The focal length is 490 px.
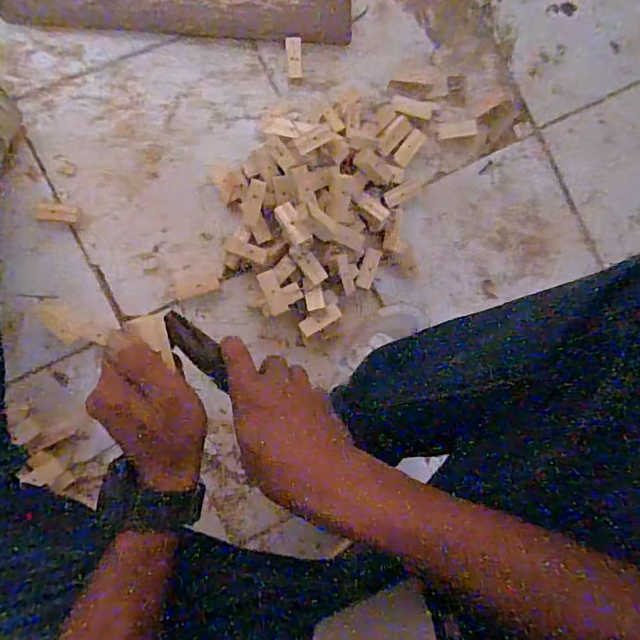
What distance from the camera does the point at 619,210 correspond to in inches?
26.39

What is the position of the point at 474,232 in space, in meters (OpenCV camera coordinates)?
(0.210, -0.120, 0.662)

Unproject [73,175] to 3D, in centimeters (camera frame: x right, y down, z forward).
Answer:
(-29.9, -17.5, 59.1)

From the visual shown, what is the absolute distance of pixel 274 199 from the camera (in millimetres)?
566

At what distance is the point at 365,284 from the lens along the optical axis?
61.6 centimetres

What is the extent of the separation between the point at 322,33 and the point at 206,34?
0.146m

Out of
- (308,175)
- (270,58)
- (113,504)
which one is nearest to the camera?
(113,504)

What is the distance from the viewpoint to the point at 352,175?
1.923 ft

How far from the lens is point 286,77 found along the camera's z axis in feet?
2.035

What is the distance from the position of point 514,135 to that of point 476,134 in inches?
2.10

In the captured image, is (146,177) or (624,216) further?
(624,216)

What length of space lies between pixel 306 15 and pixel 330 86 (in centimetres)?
9.2

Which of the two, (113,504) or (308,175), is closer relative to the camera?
(113,504)

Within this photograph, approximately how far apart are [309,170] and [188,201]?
162 millimetres

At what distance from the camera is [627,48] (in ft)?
2.170

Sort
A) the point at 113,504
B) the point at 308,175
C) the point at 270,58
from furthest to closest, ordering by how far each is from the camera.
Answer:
the point at 270,58, the point at 308,175, the point at 113,504

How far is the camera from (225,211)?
0.606 m

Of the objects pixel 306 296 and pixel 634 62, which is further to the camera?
pixel 634 62

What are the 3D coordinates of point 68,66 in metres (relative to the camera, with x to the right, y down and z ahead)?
(-0.308, -0.310, 0.597)

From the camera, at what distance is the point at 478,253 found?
2.164 feet

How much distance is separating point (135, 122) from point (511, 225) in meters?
0.508

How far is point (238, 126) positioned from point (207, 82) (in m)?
0.069

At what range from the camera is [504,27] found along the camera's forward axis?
658mm
